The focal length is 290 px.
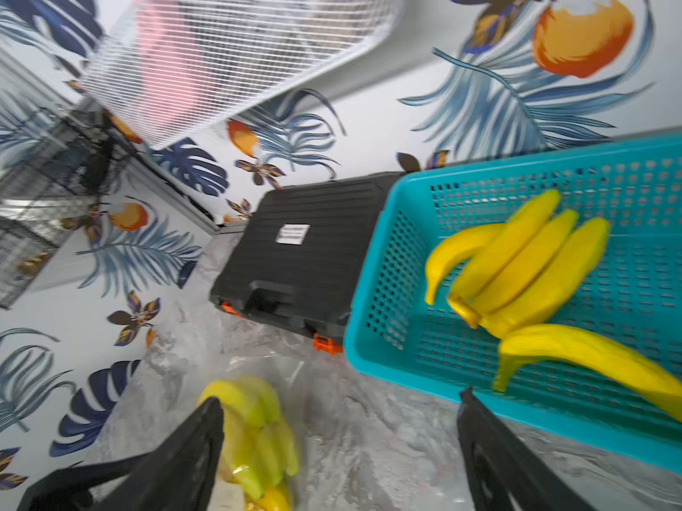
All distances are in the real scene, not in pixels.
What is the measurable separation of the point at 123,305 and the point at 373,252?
71.5 centimetres

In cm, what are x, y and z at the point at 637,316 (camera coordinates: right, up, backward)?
(30.2, -5.7, -29.0)

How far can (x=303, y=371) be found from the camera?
465 millimetres

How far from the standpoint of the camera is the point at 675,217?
11.69 inches

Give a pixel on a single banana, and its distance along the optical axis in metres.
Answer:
(609, 363), 0.228 metres

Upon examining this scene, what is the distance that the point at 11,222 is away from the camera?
19.27 inches

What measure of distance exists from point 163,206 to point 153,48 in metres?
0.59

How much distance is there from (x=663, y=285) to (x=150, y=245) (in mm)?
989

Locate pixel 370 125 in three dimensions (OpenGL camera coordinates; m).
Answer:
(0.045, 0.187, -0.437)

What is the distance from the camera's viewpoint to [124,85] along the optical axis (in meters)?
0.36

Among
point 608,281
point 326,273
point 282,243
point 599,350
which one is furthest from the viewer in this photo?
point 282,243

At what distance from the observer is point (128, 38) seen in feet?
1.05

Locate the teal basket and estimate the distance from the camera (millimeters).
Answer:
[388, 265], 378 millimeters

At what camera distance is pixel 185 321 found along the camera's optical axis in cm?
71.1

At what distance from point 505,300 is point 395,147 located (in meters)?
0.27

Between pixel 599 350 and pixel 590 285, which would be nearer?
pixel 599 350

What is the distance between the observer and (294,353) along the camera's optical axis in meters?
0.49

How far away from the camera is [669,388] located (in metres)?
0.21

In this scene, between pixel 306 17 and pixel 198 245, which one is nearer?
pixel 306 17
